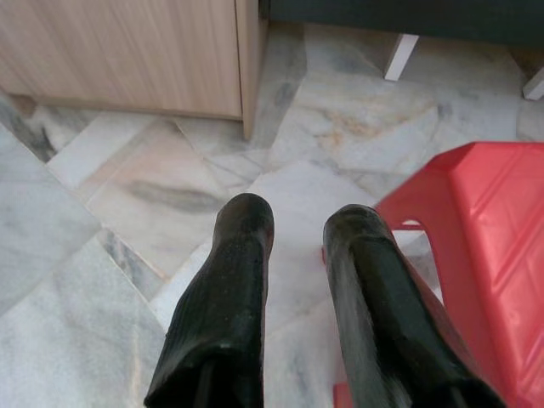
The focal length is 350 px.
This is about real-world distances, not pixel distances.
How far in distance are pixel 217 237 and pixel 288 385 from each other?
64.4 centimetres

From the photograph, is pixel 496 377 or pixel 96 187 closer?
pixel 496 377

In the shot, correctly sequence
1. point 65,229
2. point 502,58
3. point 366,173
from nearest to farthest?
point 65,229 → point 366,173 → point 502,58

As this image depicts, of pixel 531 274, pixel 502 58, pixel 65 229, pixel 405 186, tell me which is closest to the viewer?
pixel 531 274

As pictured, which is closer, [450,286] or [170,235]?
[450,286]

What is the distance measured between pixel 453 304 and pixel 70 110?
928mm

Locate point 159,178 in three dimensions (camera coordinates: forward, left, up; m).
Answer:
(0.800, 0.266, 0.057)

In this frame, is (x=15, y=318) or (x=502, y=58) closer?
(x=15, y=318)

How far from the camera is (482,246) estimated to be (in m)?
0.301

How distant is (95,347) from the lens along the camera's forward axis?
646mm

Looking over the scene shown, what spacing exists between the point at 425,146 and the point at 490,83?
31.2 cm

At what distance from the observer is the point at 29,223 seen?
738 millimetres

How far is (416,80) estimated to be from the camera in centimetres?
96.4

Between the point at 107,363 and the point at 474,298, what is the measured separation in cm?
62.5

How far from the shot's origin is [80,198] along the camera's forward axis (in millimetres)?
769

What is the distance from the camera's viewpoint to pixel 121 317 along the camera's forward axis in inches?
26.34

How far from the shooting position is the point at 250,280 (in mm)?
65

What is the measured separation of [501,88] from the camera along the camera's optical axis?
3.173ft

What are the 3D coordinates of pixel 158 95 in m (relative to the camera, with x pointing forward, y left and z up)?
(0.743, 0.249, 0.231)

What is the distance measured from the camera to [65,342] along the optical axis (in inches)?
25.48

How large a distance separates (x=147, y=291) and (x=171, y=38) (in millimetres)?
475

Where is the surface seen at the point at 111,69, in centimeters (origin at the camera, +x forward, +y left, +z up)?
(68.3, 32.2, 26.5)

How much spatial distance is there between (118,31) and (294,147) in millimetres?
437
